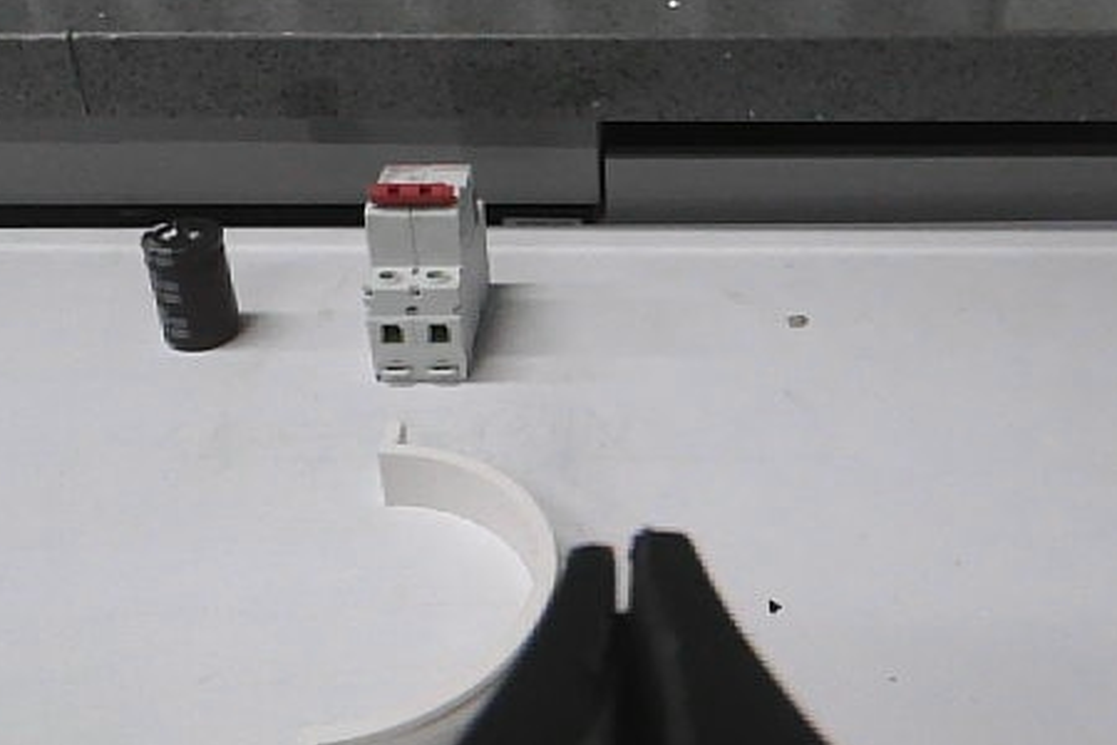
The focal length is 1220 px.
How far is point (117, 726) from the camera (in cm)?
32.8
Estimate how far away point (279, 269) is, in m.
0.555
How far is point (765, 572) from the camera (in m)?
0.375
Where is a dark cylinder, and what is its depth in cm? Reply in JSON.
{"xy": [184, 254], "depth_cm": 46.9}
